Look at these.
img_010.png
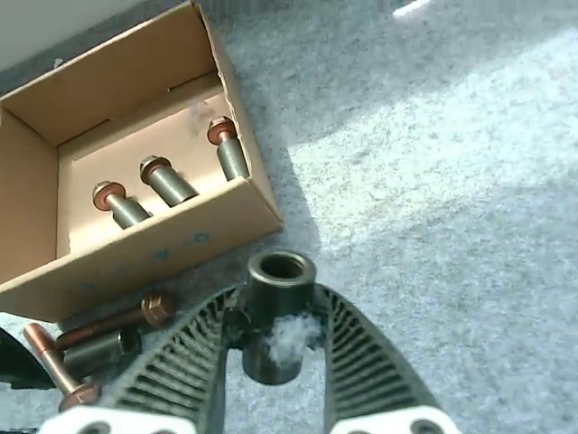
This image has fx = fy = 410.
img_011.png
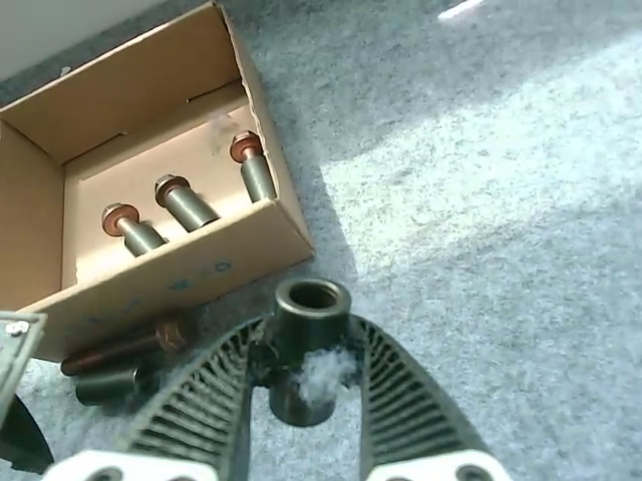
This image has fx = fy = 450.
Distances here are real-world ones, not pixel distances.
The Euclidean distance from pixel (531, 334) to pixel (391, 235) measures 74 millimeters.
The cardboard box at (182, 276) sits 203 millimeters from the camera.
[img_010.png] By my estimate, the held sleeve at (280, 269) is 119 millimeters from the camera.
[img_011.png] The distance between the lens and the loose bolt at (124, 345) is 223 millimeters.
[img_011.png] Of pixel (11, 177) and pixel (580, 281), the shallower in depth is pixel (580, 281).
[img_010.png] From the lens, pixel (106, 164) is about 290 millimeters away.
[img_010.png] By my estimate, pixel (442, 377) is 172 millimeters from the camera.
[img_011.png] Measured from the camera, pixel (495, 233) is 202 millimeters away.
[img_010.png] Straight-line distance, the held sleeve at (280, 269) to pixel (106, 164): 222 millimeters.
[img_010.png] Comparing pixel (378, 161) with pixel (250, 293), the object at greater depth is pixel (378, 161).
